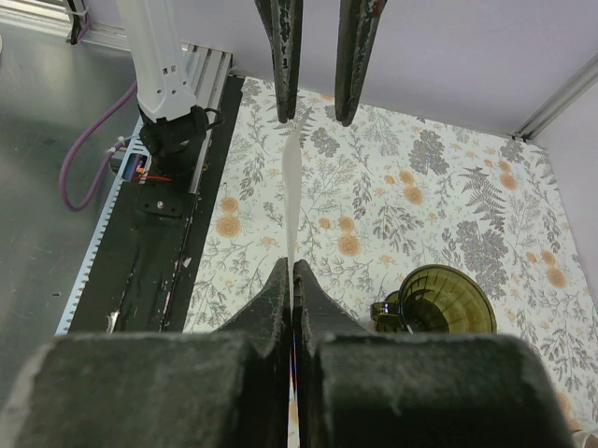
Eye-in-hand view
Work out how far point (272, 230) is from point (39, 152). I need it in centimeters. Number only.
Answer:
39.3
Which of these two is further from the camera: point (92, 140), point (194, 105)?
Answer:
point (92, 140)
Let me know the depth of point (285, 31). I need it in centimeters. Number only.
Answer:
9.8
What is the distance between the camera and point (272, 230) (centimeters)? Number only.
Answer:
60.3
